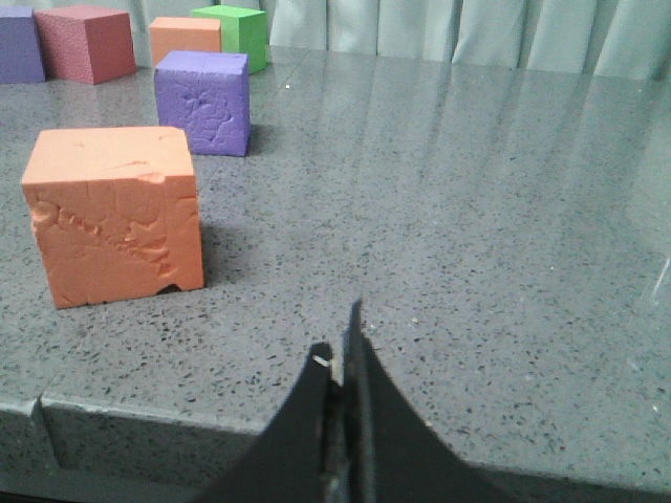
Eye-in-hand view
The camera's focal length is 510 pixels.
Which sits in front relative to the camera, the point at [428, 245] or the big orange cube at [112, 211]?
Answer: That's the big orange cube at [112, 211].
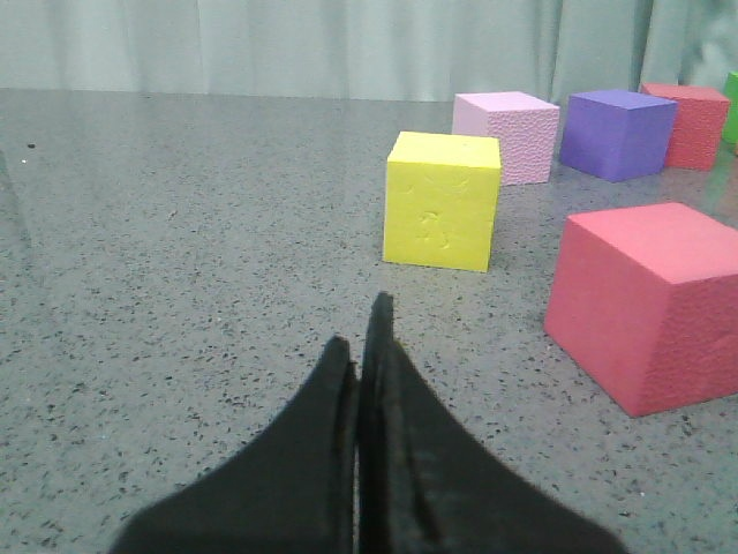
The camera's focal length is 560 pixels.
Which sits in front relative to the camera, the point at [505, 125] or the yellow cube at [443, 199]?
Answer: That's the yellow cube at [443, 199].
